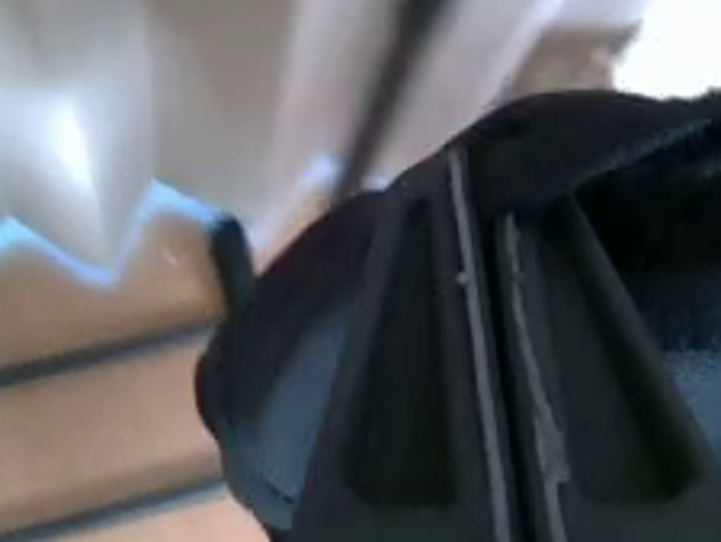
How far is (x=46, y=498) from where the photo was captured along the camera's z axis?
1.082m

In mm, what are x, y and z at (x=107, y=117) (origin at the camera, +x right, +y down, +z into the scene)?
(-217, -133, 902)

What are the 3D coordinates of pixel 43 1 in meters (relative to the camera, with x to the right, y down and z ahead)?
(-0.200, -0.171, 0.661)

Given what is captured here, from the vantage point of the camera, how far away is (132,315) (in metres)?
1.173

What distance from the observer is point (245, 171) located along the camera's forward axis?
1083mm

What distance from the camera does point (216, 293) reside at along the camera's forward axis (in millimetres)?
1201

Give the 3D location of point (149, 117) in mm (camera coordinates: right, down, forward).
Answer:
(-205, -151, 1024)

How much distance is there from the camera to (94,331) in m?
1.159

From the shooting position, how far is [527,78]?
1.000 meters

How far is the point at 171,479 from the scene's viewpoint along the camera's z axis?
1.109 metres

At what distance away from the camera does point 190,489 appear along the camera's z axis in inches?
43.65

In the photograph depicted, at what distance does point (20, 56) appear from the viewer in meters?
0.734
